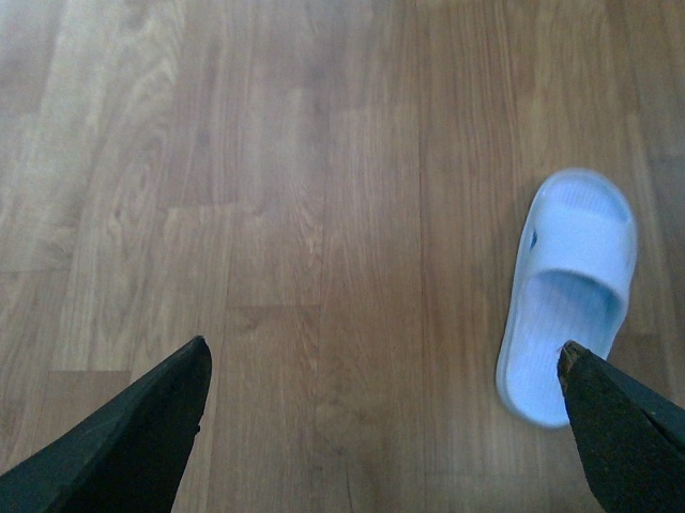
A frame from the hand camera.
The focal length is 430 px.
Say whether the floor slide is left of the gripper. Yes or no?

no

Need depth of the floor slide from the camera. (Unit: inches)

15.4 inches

